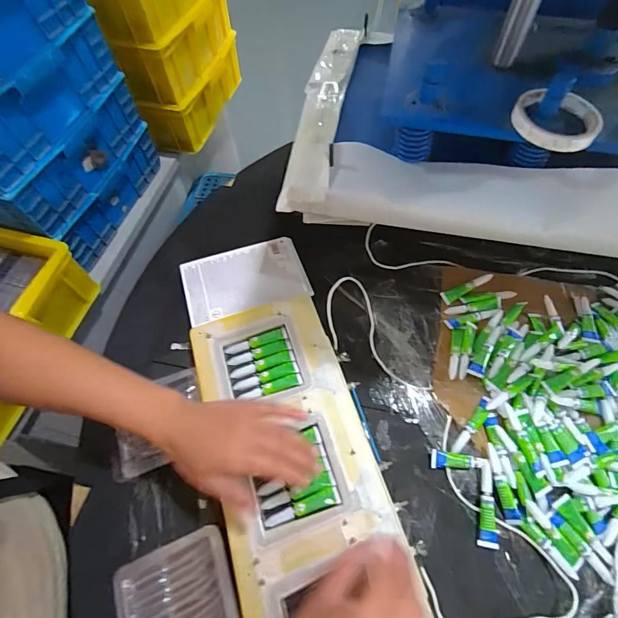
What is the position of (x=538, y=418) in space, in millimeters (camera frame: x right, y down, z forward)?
(279, 131, 453)

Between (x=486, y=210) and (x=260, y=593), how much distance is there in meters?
0.472

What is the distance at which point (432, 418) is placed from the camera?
487mm

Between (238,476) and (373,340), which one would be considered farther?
(373,340)

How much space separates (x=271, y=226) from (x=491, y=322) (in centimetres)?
37.2

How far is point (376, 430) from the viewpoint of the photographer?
0.489 meters

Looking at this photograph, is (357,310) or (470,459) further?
(357,310)

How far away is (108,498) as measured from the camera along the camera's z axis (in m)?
0.486

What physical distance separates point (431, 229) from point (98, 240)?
70.2cm

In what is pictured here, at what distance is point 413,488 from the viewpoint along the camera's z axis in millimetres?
456

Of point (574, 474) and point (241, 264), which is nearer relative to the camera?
point (574, 474)

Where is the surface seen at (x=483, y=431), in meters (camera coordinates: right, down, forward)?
(0.219, 0.150, 0.472)

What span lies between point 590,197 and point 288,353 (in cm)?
40.4

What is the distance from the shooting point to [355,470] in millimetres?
437

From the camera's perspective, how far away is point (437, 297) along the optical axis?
560mm

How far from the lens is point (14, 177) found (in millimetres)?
621

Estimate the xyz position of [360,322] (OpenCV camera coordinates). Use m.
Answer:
(0.078, 0.018, 0.551)

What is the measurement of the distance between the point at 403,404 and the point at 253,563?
23.8cm

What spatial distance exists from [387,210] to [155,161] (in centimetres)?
71.6

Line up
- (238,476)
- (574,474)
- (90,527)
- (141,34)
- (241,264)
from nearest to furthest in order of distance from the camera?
(238,476) < (574,474) < (90,527) < (241,264) < (141,34)

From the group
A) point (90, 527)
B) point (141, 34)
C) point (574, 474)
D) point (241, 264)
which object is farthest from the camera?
point (141, 34)

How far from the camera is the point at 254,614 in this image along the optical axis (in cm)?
39.3

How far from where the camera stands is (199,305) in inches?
21.97
